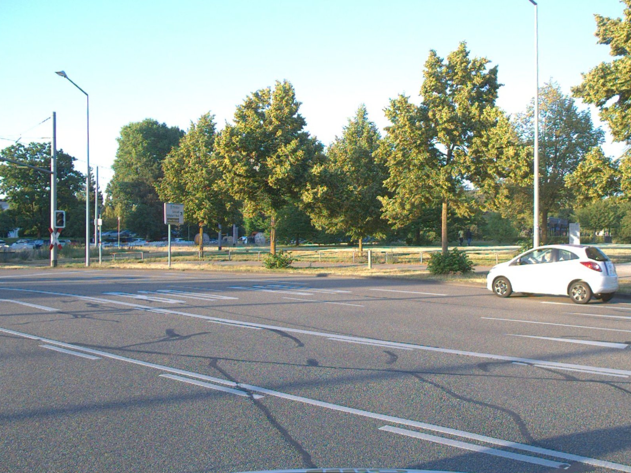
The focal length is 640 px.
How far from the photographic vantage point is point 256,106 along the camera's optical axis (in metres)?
33.5

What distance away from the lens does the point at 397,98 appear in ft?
90.0

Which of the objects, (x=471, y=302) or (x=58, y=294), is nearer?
(x=471, y=302)

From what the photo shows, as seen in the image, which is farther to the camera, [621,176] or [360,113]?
[360,113]

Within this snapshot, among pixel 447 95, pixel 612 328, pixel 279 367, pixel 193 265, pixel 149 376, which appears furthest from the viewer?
pixel 193 265

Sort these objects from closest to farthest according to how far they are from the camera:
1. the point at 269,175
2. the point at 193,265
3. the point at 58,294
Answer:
1. the point at 58,294
2. the point at 269,175
3. the point at 193,265

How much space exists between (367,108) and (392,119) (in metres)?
14.9

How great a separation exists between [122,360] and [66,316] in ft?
16.9

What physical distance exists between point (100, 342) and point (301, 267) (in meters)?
25.0

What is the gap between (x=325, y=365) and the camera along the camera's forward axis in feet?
25.8

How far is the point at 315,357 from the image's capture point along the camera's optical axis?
27.4 ft

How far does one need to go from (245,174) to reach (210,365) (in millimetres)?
23989

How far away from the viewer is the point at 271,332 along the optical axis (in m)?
10.6

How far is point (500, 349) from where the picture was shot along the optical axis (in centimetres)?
918

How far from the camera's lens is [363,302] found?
16.0 meters

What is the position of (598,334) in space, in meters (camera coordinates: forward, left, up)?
(10.80, -4.82, -1.58)

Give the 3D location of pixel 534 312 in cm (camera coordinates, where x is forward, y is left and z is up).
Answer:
(1421, -490, -162)

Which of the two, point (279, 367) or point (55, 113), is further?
point (55, 113)

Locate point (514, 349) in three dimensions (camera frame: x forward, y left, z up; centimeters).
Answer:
(914, -286, -155)

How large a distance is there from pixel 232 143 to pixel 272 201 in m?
3.80

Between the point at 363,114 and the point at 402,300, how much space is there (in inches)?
992

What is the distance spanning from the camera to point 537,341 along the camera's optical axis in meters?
9.95

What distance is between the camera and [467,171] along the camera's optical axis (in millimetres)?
25359
